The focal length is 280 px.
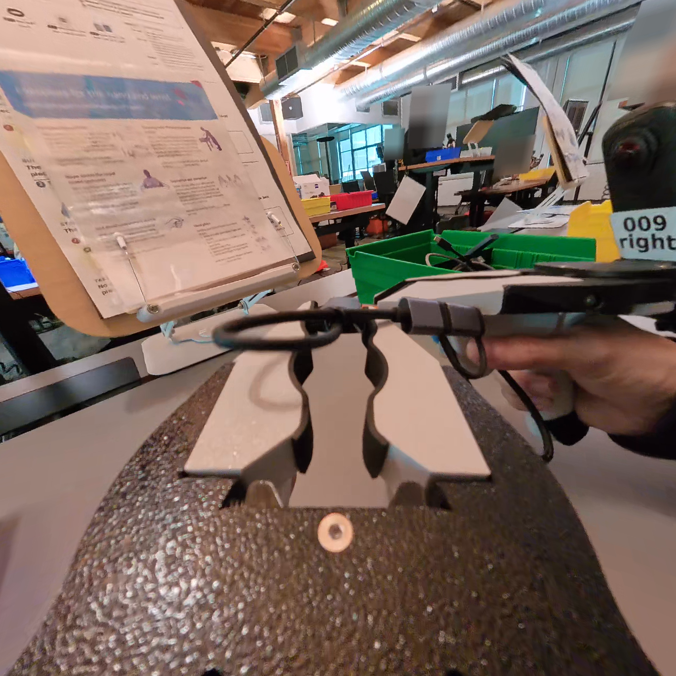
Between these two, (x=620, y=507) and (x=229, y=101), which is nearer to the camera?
(x=620, y=507)

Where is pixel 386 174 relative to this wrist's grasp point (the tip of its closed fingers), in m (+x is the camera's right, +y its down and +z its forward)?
(0.663, -2.237, 3.761)

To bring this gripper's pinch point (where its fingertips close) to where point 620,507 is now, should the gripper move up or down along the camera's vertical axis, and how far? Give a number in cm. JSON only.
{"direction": "down", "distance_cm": 12.1}

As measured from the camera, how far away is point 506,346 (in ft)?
0.509

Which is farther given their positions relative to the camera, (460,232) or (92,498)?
(460,232)

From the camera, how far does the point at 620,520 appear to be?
0.173 meters

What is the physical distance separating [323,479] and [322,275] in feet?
11.294

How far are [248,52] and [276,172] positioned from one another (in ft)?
21.949

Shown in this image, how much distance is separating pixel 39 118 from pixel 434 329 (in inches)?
17.73

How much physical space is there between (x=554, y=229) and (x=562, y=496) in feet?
3.964

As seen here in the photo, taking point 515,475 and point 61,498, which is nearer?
point 515,475

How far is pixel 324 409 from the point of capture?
0.954 ft

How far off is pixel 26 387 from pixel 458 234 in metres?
0.729

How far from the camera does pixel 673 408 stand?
14.7 cm

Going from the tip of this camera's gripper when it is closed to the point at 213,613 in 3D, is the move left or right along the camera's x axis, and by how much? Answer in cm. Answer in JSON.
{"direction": "left", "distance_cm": 1.8}

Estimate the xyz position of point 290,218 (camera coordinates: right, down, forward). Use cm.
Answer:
(-7.4, -18.7, 44.4)

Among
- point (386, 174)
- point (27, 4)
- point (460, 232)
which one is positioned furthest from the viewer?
point (386, 174)

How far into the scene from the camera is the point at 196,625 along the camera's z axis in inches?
1.58

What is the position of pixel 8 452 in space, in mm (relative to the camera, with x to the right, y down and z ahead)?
(-334, 116, 287)

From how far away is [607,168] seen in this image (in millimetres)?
168

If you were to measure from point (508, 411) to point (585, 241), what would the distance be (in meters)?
0.284

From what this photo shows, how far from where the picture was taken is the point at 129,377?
39.3cm

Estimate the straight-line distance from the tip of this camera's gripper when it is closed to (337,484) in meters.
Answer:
0.141

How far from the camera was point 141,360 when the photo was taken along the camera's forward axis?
1.429 feet

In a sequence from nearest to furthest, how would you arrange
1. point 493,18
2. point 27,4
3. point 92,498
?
point 92,498, point 27,4, point 493,18

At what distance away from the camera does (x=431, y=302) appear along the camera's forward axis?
13.1 cm

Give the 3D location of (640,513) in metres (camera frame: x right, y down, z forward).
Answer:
(0.186, 0.108, 0.174)
